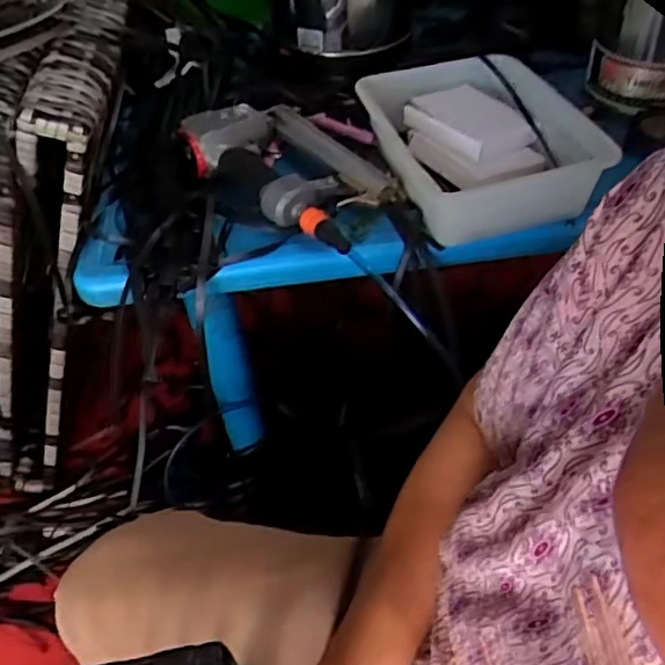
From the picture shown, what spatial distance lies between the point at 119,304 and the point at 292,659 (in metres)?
0.403

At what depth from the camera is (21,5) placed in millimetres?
745

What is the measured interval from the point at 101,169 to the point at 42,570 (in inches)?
23.39

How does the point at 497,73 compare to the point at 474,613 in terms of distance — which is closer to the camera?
the point at 474,613

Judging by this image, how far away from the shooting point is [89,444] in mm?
1179

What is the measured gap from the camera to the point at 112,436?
3.877ft

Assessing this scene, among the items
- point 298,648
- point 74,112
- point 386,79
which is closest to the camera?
point 298,648

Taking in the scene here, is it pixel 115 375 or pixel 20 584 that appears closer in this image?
pixel 20 584

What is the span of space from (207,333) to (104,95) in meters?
0.297

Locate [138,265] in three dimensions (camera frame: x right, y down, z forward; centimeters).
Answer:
(-19.7, -6.8, 69.0)

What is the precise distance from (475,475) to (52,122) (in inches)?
19.57

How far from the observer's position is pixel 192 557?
53.3 centimetres

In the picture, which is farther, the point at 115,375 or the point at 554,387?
the point at 115,375

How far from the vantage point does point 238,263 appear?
0.706 metres

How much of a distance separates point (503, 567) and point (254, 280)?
48.2 centimetres

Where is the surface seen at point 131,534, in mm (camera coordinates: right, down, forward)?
(-165, 166, 558)

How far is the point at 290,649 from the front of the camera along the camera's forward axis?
0.513m

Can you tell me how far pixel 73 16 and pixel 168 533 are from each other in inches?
21.96

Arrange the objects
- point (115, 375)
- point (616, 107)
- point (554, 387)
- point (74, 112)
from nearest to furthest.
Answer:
point (554, 387) < point (74, 112) < point (616, 107) < point (115, 375)

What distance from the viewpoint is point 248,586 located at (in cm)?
52.3

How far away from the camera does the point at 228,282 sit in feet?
2.368

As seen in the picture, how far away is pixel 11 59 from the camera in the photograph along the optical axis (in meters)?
0.695

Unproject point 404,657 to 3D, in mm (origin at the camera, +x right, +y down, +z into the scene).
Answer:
(41, 186, 388)
